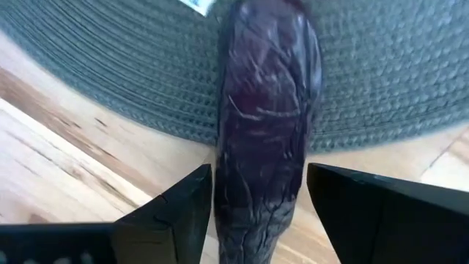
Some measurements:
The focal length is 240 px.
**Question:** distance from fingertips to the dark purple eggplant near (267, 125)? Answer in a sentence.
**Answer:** The dark purple eggplant near (267, 125) sits 3.2 cm from the gripper's fingertips.

